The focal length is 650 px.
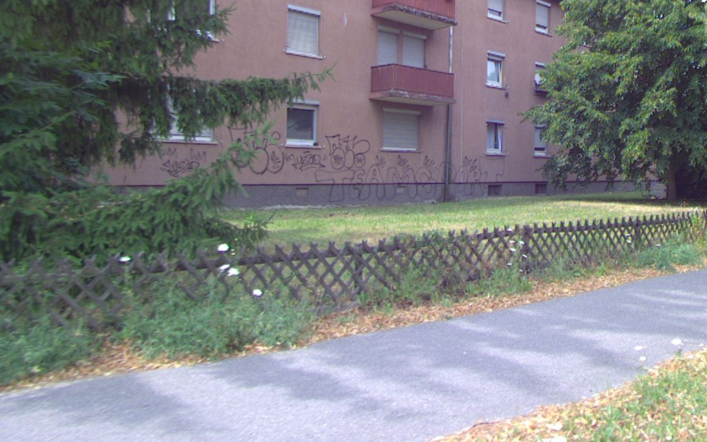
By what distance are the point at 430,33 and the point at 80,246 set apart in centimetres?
1949

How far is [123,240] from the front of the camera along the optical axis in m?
6.28

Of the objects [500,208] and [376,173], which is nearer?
[500,208]

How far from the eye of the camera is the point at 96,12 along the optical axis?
671cm

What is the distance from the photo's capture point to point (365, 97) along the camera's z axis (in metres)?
21.9

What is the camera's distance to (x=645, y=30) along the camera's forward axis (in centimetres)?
1888

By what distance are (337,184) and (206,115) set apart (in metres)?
12.0

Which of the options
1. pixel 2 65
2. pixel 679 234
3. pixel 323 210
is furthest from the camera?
pixel 323 210

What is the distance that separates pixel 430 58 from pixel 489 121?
463 centimetres

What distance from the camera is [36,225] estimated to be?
5.94m

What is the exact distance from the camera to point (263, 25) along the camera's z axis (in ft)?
63.1

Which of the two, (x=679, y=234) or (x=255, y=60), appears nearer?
(x=679, y=234)

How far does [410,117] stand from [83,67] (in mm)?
16334

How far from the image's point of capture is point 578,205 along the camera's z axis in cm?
1958

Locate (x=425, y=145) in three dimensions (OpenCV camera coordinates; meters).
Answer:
(2.69, -2.67, 23.87)

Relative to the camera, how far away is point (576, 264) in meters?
7.98

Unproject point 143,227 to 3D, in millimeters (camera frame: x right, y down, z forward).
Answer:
(-1877, 47, 6281)

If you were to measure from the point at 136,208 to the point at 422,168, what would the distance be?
18.1 m

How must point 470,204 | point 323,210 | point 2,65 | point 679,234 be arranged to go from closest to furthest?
1. point 2,65
2. point 679,234
3. point 323,210
4. point 470,204

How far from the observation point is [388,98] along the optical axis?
2237 cm

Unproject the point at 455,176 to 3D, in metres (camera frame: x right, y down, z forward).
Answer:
(3.99, -1.63, 25.01)

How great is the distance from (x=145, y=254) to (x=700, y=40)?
1888 cm
